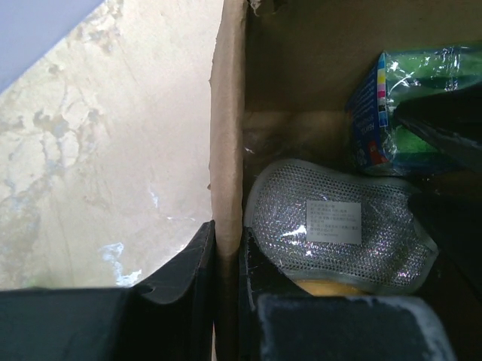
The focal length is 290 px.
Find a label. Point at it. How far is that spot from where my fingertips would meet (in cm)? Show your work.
Where the fingertips would meet: at (229, 231), depth: about 14.8 cm
Label: at (334, 222), depth: about 21.3 cm
Ahead = object depth - fingertip depth = 21.3 - 14.8 = 6.5 cm
Right of the fingertips: about 7.2 cm
Down from the fingertips: about 0.4 cm
Distance = sqrt(ahead^2 + right^2 + down^2) = sqrt(6.5^2 + 7.2^2 + 0.4^2) = 9.7 cm
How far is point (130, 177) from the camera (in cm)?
35.0
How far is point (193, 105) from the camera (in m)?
0.35
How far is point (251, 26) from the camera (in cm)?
13.3
